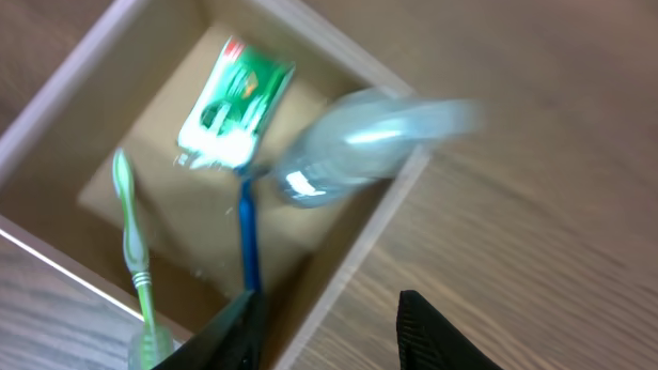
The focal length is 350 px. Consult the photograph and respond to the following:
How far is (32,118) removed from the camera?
175 millimetres

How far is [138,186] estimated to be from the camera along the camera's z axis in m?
0.27

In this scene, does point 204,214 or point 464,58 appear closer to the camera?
point 204,214

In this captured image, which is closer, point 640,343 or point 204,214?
point 204,214

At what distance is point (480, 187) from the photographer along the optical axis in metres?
0.32

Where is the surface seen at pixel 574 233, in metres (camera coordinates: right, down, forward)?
(0.240, 0.048, 0.340)

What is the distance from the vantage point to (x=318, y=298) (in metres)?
0.20

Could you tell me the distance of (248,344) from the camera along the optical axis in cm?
8.4

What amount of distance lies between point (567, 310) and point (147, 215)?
394 mm

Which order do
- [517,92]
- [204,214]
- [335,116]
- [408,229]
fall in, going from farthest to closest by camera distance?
[517,92] → [408,229] → [204,214] → [335,116]

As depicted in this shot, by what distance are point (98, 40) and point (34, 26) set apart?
0.455 feet

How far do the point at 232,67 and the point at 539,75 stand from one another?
11.44 inches

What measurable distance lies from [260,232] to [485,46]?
0.27 meters

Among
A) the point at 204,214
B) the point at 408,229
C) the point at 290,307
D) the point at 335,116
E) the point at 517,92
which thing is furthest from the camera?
the point at 517,92

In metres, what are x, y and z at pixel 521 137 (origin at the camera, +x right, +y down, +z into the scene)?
(0.185, -0.046, 0.333)

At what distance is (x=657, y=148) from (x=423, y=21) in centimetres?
27.9

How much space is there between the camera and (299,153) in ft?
0.65

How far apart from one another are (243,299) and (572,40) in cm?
40.9

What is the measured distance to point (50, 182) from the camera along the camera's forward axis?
220mm

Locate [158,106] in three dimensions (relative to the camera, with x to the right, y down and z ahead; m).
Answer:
(-0.138, -0.064, 0.278)

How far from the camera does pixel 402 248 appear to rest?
0.31m

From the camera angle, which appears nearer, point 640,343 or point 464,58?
point 464,58

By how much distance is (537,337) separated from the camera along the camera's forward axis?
1.085 ft
